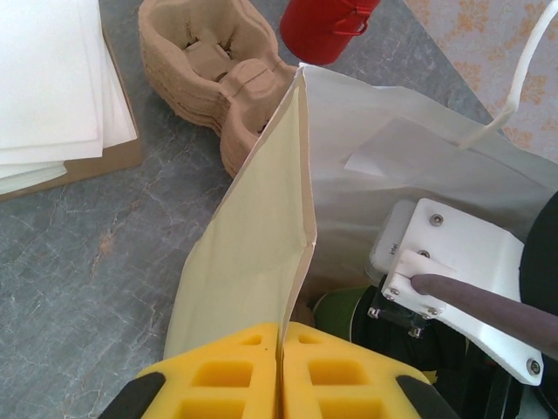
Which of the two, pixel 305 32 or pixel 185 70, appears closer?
pixel 185 70

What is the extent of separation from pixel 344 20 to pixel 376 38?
154 millimetres

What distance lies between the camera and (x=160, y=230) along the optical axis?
1.093ft

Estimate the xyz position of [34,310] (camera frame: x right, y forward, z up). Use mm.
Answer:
(-201, 284, -83)

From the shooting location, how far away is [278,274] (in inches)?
4.00

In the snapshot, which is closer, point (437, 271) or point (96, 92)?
point (437, 271)

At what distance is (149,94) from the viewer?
0.36 m

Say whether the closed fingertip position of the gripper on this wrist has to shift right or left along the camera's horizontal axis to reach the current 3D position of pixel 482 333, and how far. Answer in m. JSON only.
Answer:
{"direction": "right", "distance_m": 0.081}

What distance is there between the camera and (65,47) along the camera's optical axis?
0.29m

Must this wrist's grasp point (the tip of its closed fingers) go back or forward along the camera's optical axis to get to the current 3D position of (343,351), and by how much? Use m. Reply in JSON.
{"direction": "back", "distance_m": 0.021}

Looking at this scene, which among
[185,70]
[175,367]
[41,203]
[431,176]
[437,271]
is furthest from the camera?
[41,203]

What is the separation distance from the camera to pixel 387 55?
50.0cm

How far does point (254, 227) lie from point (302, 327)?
5.6 centimetres

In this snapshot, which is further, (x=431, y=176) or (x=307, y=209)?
(x=431, y=176)

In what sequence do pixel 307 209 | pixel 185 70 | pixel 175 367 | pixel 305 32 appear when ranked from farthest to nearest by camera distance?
pixel 305 32, pixel 185 70, pixel 307 209, pixel 175 367

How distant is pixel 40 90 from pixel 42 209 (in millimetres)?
103

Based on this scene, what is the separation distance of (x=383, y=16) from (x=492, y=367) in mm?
523

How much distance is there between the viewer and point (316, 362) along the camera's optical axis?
0.07 meters

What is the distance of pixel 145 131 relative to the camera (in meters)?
0.35

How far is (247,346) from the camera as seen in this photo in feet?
0.24

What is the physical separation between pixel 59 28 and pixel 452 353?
0.37 m

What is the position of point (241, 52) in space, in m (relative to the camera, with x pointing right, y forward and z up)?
(-0.032, 0.332, 0.153)

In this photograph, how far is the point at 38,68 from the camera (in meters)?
0.28

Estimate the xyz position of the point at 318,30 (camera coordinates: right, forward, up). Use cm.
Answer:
(5.1, 39.8, 20.9)

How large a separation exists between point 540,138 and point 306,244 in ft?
2.12

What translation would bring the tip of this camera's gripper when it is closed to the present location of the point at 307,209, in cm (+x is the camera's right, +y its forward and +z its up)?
(0.8, 0.1, 3.5)

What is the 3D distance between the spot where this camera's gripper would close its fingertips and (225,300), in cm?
5.7
